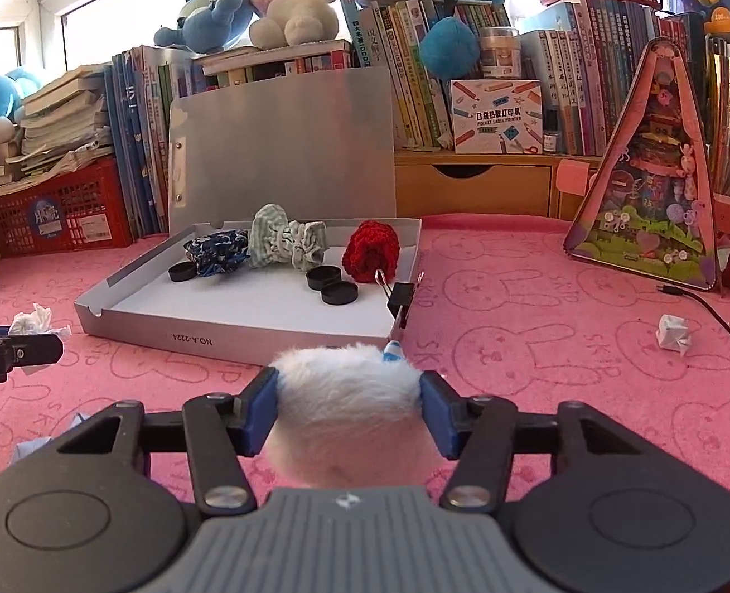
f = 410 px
(1) how far away is pixel <312, 117> from the camera in this shot
I need it in cm.
Solution: Approximately 48.9 centimetres.
(2) In this photo, does pixel <627, 395> lie less than 57 centimetres from the point the shot was taken from? True or false?
Solution: True.
(3) From where this photo was taken, how far away is pixel <470, 197> (cm)?
Solution: Approximately 51.5 centimetres.
